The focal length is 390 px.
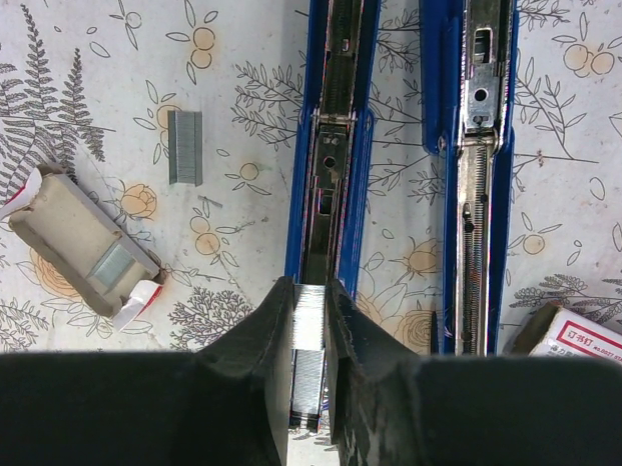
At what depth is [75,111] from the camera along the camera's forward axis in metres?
0.181

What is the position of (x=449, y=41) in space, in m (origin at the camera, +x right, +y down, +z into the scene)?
(0.048, -0.067, 0.137)

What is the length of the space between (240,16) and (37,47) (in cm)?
9.4

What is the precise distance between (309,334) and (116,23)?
15.6 cm

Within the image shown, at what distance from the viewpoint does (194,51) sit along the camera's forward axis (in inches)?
6.62

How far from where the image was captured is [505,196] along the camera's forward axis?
0.473 ft

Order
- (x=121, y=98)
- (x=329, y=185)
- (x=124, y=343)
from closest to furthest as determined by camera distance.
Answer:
(x=329, y=185) → (x=121, y=98) → (x=124, y=343)

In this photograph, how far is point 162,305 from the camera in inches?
8.05

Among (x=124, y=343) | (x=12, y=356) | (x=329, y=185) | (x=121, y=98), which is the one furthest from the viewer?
(x=124, y=343)

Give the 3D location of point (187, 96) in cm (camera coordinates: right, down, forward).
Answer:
(-5.4, -6.0, 17.4)

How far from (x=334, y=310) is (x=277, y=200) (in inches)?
3.32

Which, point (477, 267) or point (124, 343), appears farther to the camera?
point (124, 343)

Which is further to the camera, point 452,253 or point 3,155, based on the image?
point 3,155

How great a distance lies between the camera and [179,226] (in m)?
0.191

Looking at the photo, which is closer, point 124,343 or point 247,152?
point 247,152

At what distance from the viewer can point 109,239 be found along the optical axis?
0.644ft

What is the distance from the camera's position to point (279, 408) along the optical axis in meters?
0.084

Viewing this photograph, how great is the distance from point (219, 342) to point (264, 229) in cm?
10.3

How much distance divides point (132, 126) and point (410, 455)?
0.185 m

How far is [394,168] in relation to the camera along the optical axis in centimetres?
17.2

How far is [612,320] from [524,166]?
8.6cm

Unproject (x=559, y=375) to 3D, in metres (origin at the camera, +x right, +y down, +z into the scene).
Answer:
(0.021, 0.012, 0.033)

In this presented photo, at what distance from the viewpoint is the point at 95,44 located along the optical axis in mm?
172
